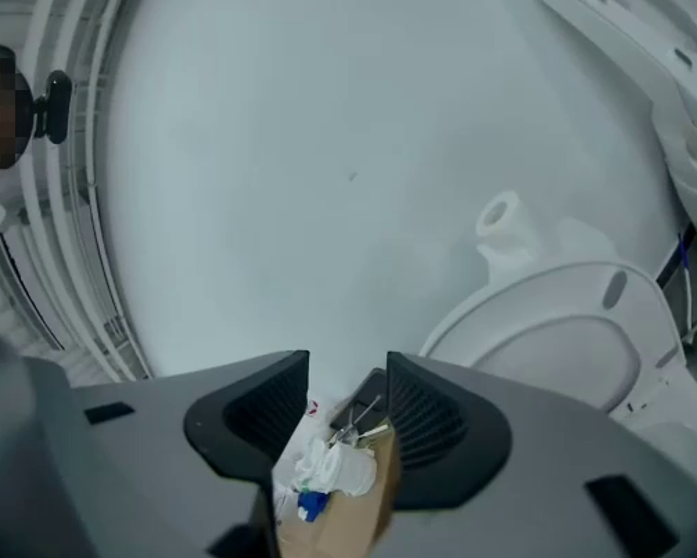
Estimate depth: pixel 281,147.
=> 43.4 cm
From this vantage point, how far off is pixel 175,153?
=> 52.6 cm
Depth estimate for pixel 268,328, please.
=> 77.3 cm
